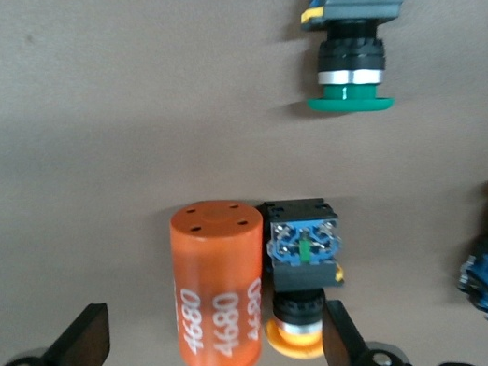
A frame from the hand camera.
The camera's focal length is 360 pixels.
[request] lateral/vertical alignment correction for the orange cylinder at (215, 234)
Answer in centimetres.
[reply] 0.1 centimetres to the left; 3.4 centimetres up
